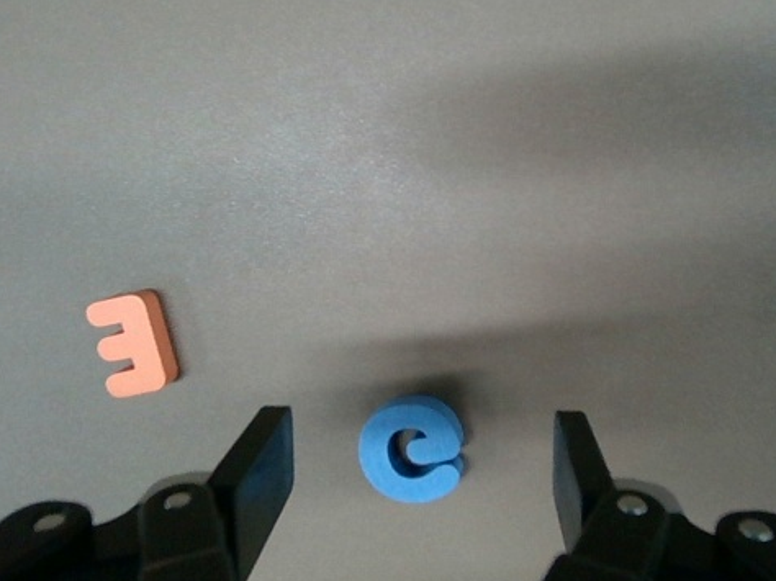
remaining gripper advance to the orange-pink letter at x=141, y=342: 3 cm
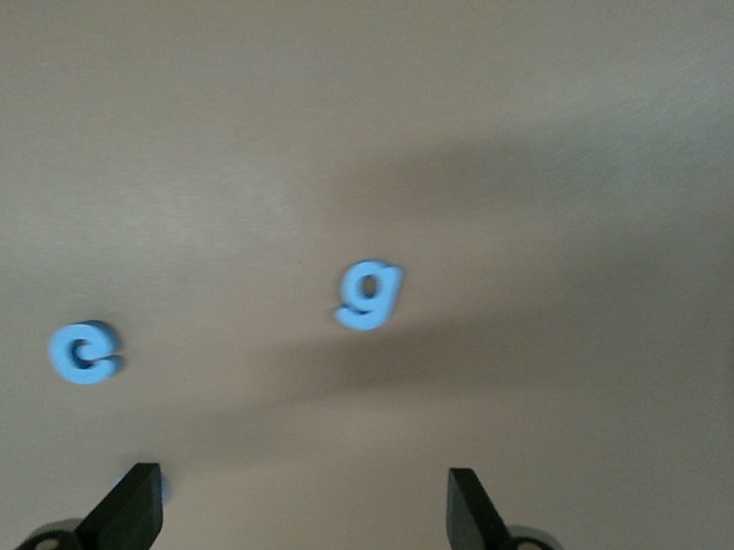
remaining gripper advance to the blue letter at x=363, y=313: 7 cm
